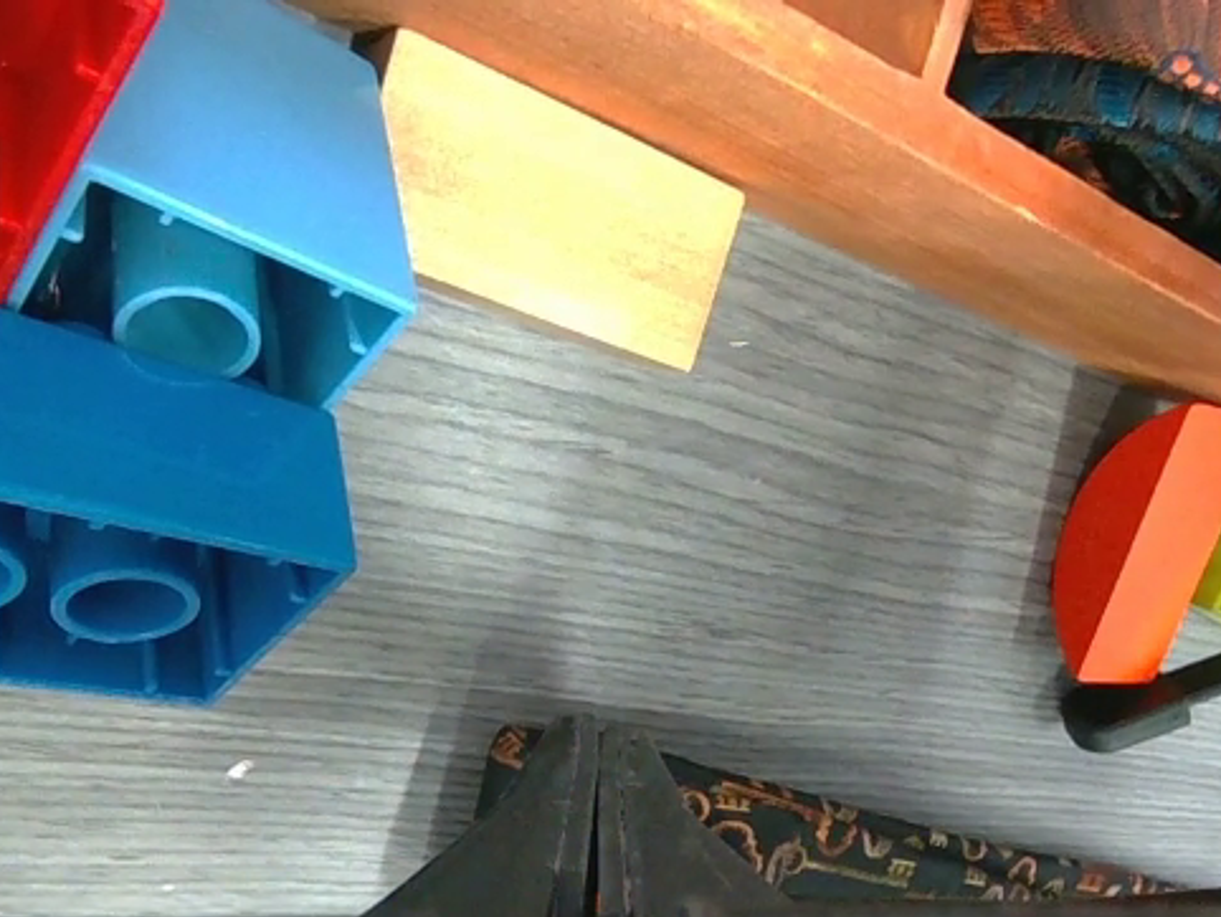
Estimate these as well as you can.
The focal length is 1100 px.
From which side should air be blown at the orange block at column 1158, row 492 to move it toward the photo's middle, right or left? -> right
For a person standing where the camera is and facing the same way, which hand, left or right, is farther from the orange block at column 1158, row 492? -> left
